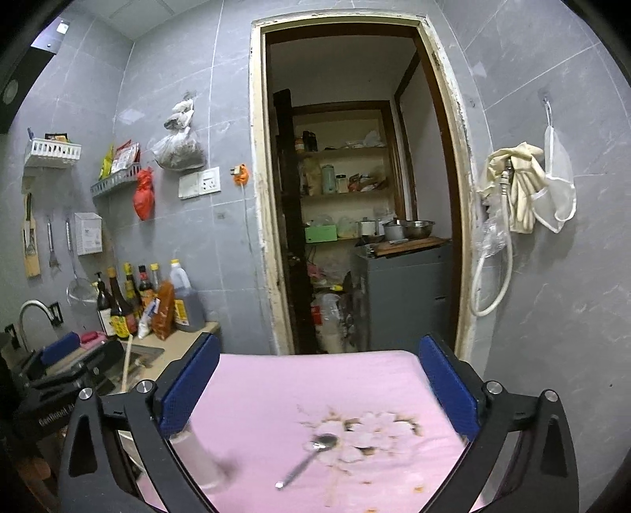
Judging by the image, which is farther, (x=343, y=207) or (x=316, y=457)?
(x=343, y=207)

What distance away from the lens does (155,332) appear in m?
0.685

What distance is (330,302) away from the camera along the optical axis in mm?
1771

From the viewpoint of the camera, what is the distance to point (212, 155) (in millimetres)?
720

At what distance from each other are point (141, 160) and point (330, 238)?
1.464 m

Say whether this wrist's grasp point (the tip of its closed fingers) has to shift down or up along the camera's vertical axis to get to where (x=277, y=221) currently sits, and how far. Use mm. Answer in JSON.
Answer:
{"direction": "up", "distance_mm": 188}

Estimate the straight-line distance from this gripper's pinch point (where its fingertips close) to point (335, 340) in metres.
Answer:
1.712

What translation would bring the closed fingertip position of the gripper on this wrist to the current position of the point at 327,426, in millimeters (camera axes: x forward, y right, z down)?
(220, 17, 238)

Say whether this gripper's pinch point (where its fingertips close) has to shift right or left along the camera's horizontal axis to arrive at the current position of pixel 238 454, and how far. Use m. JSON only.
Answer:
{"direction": "left", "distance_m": 0.128}

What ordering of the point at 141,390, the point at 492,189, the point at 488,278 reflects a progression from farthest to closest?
the point at 488,278, the point at 492,189, the point at 141,390

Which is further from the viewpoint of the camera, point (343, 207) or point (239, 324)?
point (343, 207)

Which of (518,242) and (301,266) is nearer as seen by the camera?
(518,242)

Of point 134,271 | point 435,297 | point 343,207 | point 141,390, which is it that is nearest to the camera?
point 141,390

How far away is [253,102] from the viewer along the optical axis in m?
0.685

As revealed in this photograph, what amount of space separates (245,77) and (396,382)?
41.06 inches

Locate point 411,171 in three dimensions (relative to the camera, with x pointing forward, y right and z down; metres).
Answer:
(1.692, 0.733, -0.737)

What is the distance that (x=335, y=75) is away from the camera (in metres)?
1.658

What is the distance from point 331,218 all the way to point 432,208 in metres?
0.915

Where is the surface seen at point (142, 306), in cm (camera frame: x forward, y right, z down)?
(77.6, -69.9, 16.2)

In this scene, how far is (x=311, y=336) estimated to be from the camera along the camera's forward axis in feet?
5.503

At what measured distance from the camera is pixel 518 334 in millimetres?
590

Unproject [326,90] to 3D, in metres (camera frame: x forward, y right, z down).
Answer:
(1.728, 0.080, -1.538)

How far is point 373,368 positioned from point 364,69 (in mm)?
2185

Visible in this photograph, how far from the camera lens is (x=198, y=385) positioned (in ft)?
0.279

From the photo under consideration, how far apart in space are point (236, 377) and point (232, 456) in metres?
0.202

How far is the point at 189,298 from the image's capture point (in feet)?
2.414

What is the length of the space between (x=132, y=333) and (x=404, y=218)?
1.953 m
